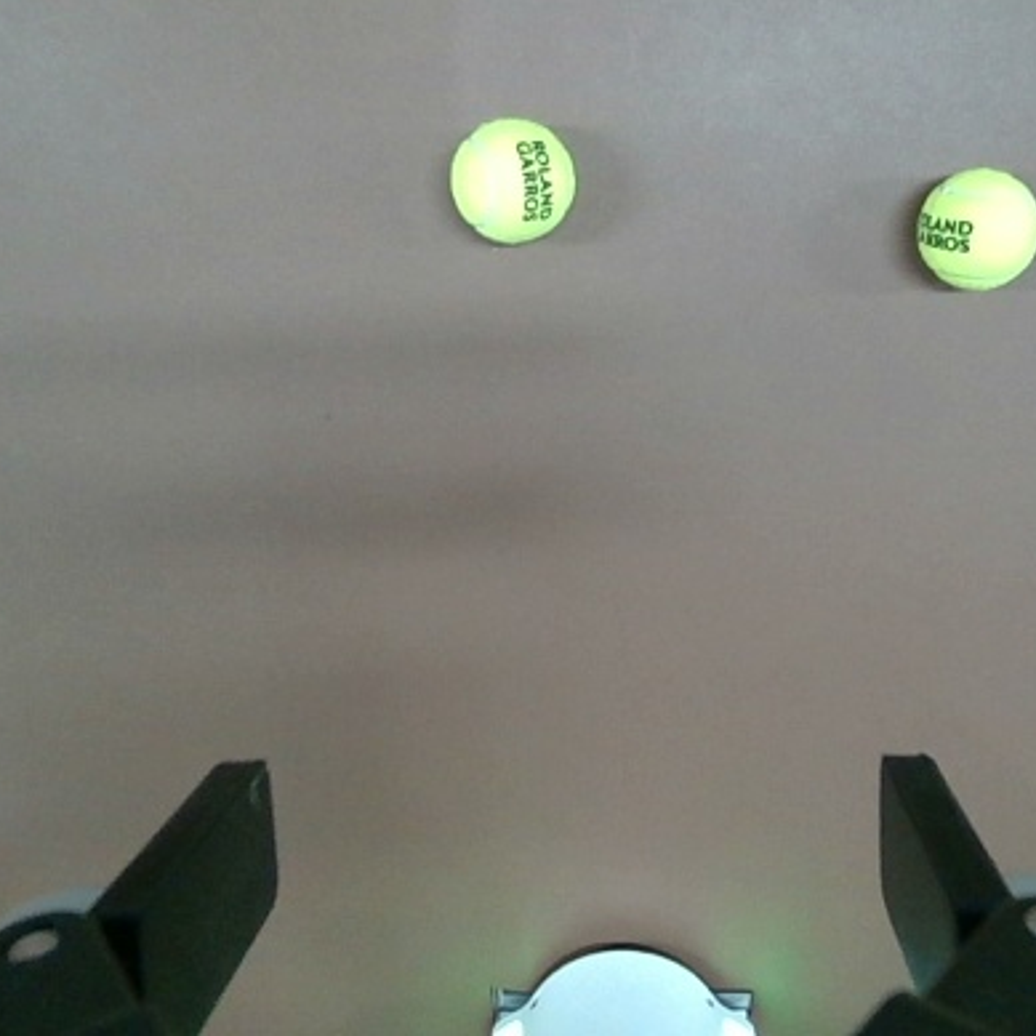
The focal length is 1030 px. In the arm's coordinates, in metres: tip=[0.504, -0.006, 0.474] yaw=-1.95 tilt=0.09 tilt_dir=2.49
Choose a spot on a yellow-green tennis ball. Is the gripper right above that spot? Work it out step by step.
Yellow-green tennis ball: pixel (512, 171)
Going straight down, the gripper lands at: (639, 337)
Offset right in the picture: about -0.066 m
Offset up in the picture: about 0.100 m
Picture right, in the arm's axes = (cos(yaw), sin(yaw)) = (cos(-1.95), sin(-1.95)) = (-0.370, -0.929)
Picture up, in the arm's axes = (-sin(yaw), cos(yaw)) = (0.929, -0.370)
Move = offset right * picture right + offset up * picture up = -0.066 * (-0.370, -0.929) + 0.100 * (0.929, -0.370) = (0.117, 0.024) m
Goal = tip + move = (0.504, -0.006) + (0.117, 0.024) = (0.621, 0.018) m
Distance to move = sqrt(0.117^2 + 0.024^2) = 0.119 m
Lined up (within 0.02 m)? 0.119 >= 0.02, so no
